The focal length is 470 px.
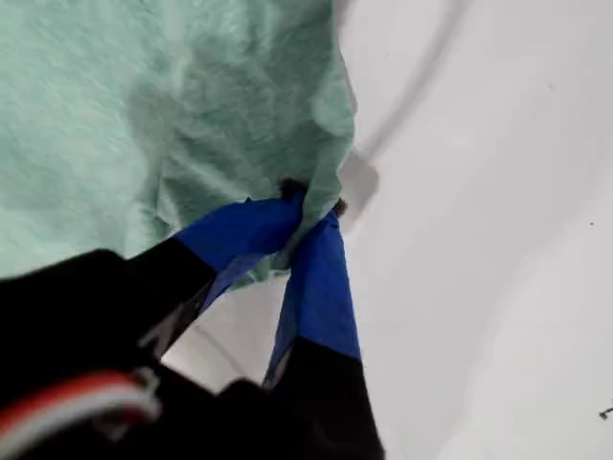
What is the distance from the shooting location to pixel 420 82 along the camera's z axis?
0.530ft

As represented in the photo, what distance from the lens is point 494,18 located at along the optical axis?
14.7cm

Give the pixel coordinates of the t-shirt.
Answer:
[192,97]

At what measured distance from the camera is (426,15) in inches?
5.89

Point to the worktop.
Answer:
(498, 193)
